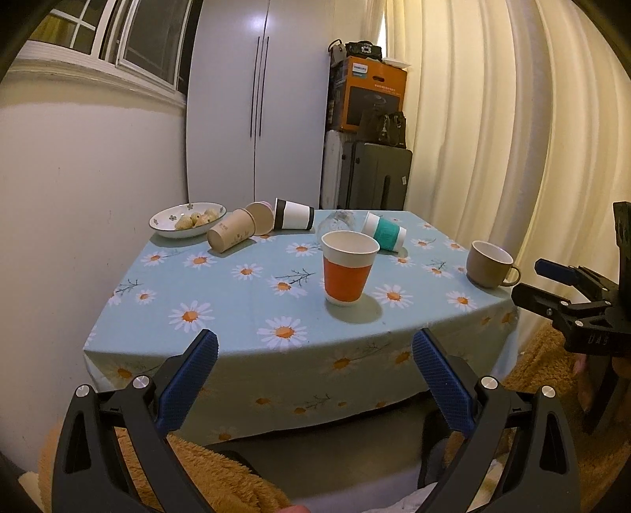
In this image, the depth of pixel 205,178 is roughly 155.3 cm.
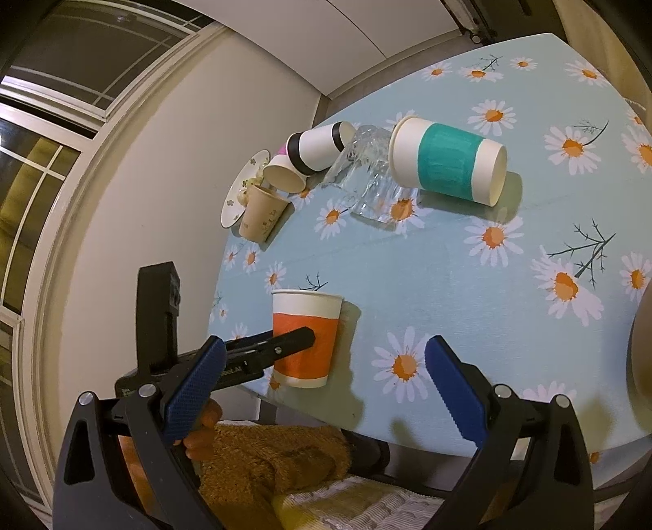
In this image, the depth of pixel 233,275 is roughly 49.7 cm.
